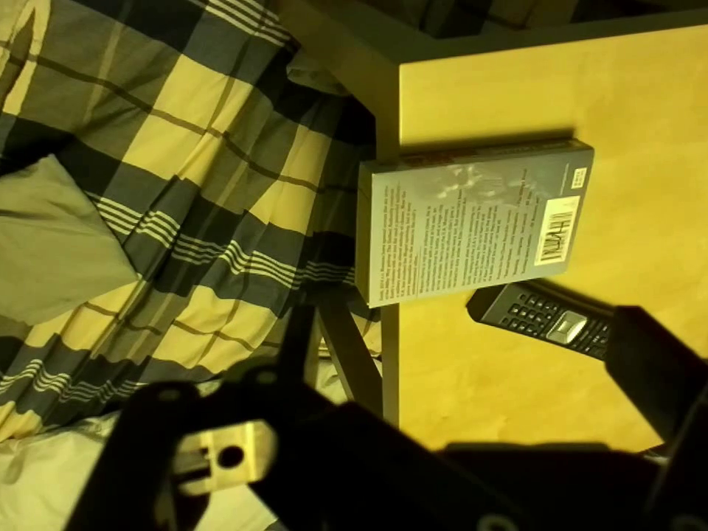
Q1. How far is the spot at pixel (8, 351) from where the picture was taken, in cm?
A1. Close to 78.9 cm.

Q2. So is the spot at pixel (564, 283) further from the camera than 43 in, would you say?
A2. no

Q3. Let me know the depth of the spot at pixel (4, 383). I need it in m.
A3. Maybe 0.812 m.

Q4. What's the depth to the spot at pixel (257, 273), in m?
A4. Somewhere near 0.867 m.

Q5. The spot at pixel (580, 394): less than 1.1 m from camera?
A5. yes

